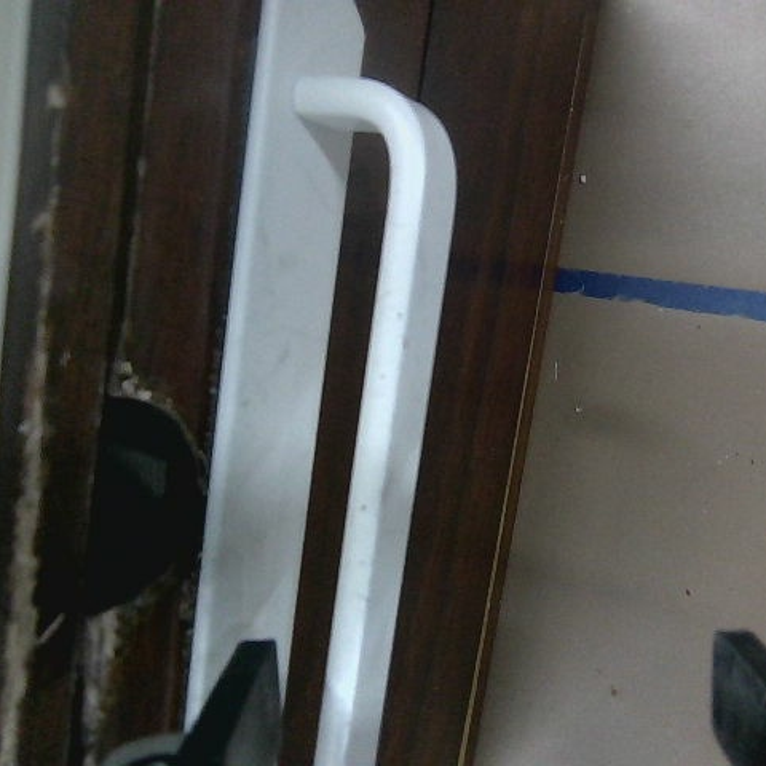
which way to nudge the arm for the white bar handle @ x=383, y=398, left or right
=> My answer: left.
How much up or down, in tool terms, separates the jaws' aim from the white bar handle @ x=383, y=398? Roughly is fine.
=> About 2in up.
